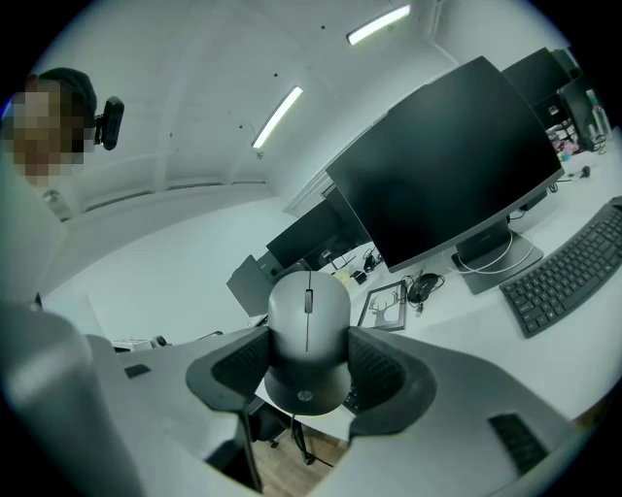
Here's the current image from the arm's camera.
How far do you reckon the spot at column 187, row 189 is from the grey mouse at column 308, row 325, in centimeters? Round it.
Looks like 334 cm.
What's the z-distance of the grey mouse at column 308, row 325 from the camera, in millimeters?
The camera is 88 mm from the grey mouse at column 308, row 325.
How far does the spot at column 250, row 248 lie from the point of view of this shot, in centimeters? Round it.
Around 246 cm.
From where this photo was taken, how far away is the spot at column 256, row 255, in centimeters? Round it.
246 cm or so.
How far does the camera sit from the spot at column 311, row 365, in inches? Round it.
It's 3 in away.
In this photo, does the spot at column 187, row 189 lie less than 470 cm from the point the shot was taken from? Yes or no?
yes
